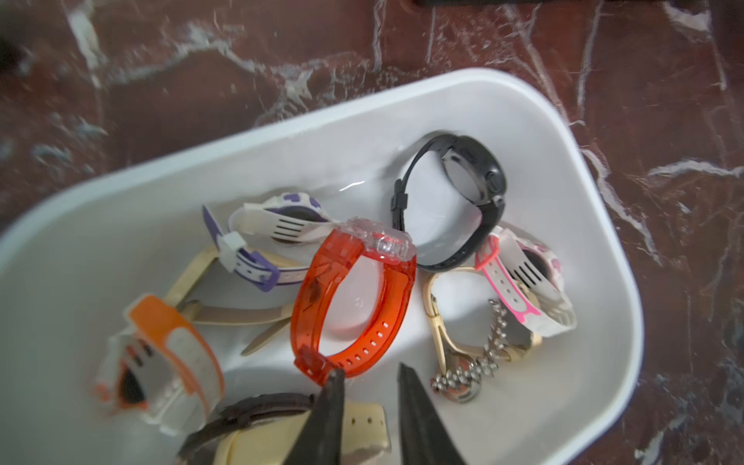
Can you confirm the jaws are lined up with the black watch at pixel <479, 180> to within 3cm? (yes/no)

no

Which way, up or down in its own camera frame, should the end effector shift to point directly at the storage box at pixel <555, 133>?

up

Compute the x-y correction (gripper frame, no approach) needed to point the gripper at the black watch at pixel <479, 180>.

right: 6.1cm / up: 4.5cm

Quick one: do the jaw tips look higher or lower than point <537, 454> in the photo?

higher

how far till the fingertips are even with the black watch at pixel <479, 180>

8.2cm

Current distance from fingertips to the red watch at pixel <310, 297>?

4.4cm

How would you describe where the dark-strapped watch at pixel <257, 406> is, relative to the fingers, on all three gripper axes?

left: 5.7cm / down: 4.3cm / forward: 1.6cm

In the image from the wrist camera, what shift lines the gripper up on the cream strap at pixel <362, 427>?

left: 0.4cm / down: 3.0cm

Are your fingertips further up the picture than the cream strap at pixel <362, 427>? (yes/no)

yes

